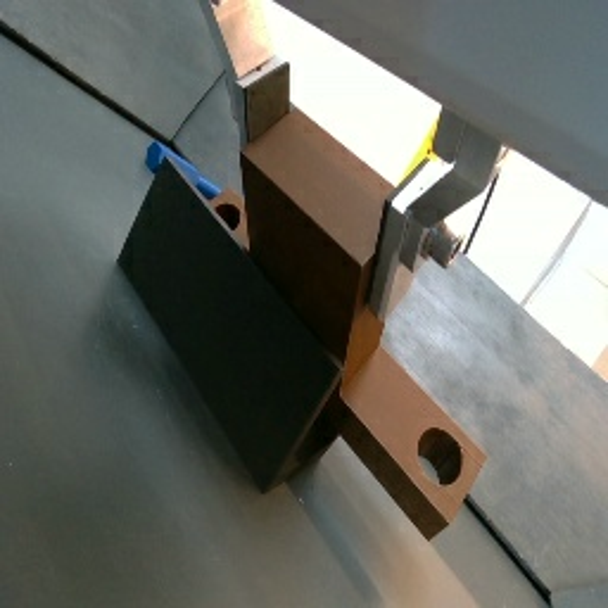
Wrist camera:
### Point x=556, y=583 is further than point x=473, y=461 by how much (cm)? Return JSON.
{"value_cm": 12.7}

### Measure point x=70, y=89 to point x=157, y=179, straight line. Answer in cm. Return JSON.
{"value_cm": 26.7}

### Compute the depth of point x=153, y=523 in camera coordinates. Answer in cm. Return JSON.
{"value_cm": 10.3}

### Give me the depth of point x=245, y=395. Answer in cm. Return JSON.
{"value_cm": 15.2}

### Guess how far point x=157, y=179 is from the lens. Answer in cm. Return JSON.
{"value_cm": 18.2}

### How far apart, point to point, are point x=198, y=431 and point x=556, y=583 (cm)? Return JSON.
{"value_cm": 31.0}

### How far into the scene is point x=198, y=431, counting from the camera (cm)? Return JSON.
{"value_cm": 14.4}

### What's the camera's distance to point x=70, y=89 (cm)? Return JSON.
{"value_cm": 36.5}

